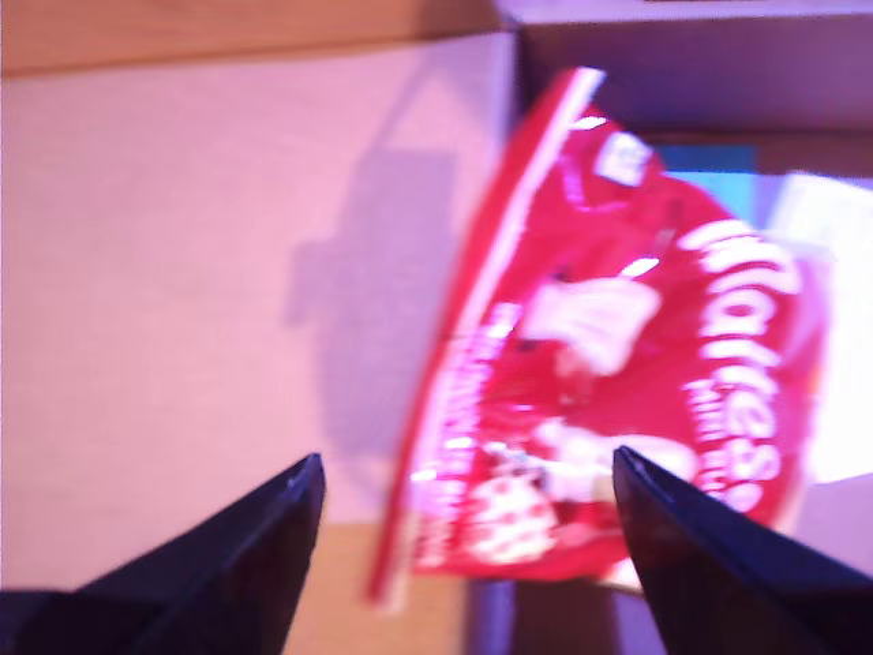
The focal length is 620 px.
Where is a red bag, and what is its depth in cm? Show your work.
Position in the image: (641, 410)
Edge pixels: (444, 323), (811, 431)
Span in the image = √((811 - 444)² + (431 - 323)²) = 383 px
Real span ≈ 9.1 cm
Depth = focal length × real span / span in the image = 620 × 9.1 / 383 = 14.7 cm
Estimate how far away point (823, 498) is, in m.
0.19
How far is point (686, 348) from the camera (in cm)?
13.9
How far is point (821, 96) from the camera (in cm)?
18.1
